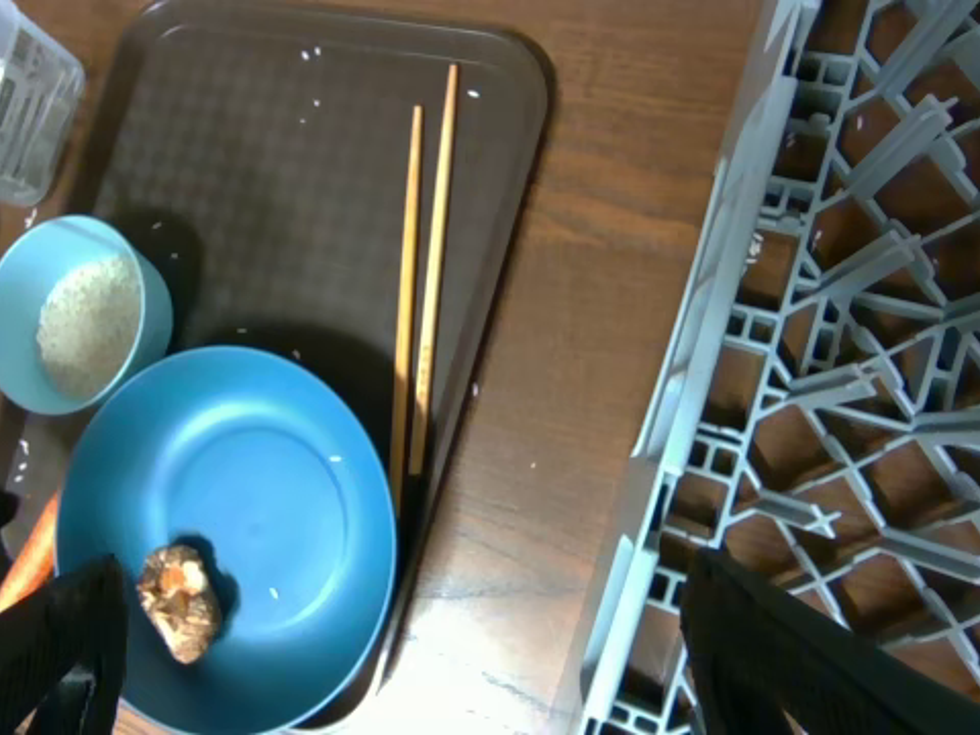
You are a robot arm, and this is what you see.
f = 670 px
What's the move from fingertips to the black tray at <246, 162>, per gripper axis (cm)?
left 10.7 cm, up 1.3 cm, forward 36.5 cm
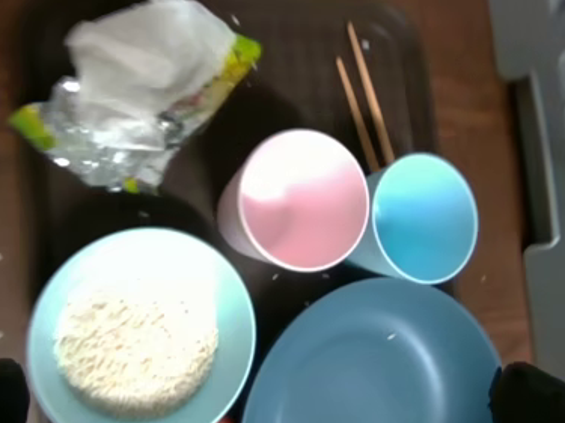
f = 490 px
What's the move from fingertips to the large blue dish at <369, 393>, per gripper axis (cm)?
right 7.7 cm, down 20.1 cm, forward 19.0 cm
